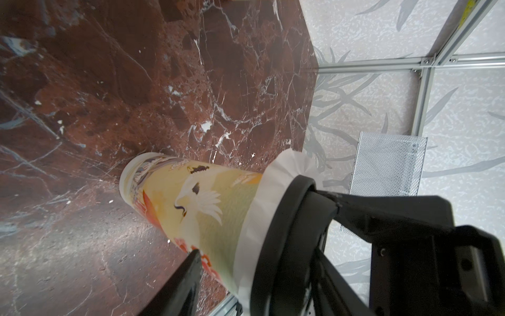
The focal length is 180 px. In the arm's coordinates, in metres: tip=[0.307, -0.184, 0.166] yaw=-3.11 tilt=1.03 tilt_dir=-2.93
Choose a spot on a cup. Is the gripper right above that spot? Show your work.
Cup: pixel (198, 208)
Spot straight below the gripper: (145, 201)
Gap right in the picture ≈ -0.001 m
Gap up in the picture ≈ 0.017 m (as if seen from straight overhead; perspective puts the point's pixel below the landing spot)
Picture right, in the arm's axes = (cos(yaw), sin(yaw)) = (cos(-3.11), sin(-3.11)) = (-1.000, -0.032)
Picture up, in the arm's axes = (-sin(yaw), cos(yaw)) = (0.032, -1.000)
Move = gap right * picture right + gap up * picture up = -0.001 * (-1.000, -0.032) + 0.017 * (0.032, -1.000) = (0.002, -0.017) m
New position = tip + move = (0.307, -0.184) + (0.002, -0.017) = (0.309, -0.201) m
Length of the move = sqrt(0.002^2 + (-0.017)^2) = 0.017 m
Lined up (within 0.02 m)? 0.017 < 0.02, so yes
